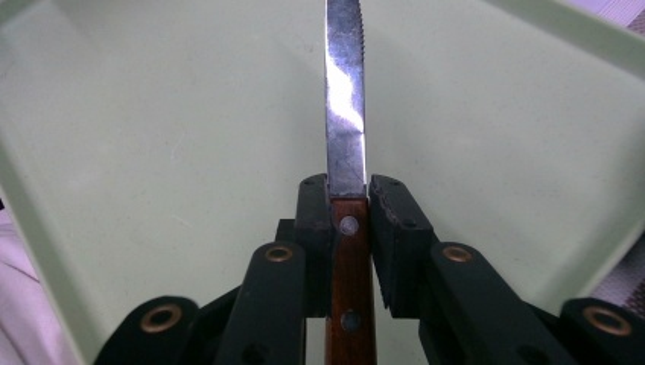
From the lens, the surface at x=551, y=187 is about 0.14 meters away.
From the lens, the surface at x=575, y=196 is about 0.13 meters away.
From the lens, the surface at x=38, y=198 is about 0.18 meters away.
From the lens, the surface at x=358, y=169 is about 0.09 meters away.
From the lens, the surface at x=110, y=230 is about 0.17 meters away.
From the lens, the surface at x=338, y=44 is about 0.10 meters away.
